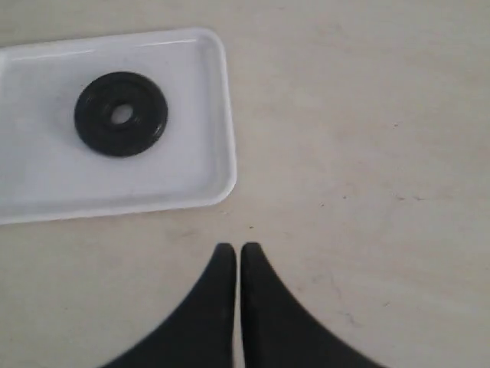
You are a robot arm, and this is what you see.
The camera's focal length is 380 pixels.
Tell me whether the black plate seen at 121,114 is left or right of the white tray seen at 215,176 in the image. Left
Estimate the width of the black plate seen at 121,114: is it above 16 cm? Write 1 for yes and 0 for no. 0
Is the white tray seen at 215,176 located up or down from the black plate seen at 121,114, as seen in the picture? Down
